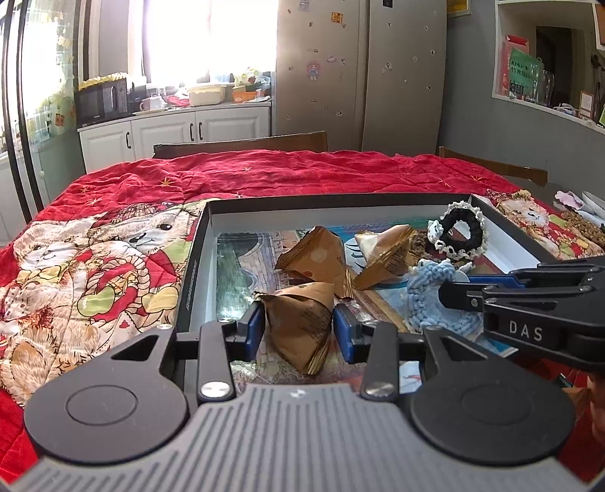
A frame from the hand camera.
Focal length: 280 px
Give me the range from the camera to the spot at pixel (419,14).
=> roughly 1016 millimeters
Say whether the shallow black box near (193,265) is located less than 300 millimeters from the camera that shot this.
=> yes
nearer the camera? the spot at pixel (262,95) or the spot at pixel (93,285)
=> the spot at pixel (93,285)
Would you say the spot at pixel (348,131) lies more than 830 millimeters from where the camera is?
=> yes
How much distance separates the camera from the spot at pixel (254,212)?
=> roughly 270 millimeters
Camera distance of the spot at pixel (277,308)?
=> roughly 134 millimeters
